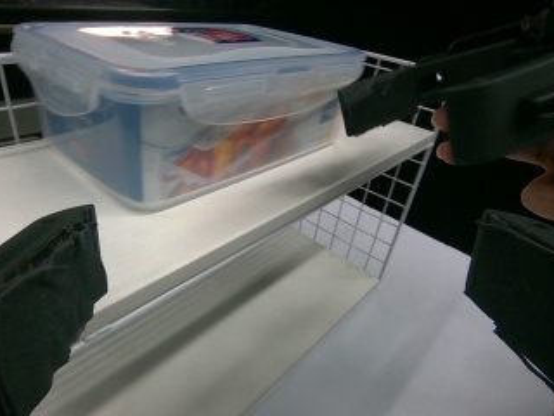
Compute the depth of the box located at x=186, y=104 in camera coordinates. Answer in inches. approximately 6.5 in
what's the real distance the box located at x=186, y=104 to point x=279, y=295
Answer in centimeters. approximately 28.3 cm
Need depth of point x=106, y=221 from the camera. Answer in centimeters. approximately 17.4 cm
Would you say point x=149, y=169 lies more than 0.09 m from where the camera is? yes
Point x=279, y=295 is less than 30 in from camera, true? yes
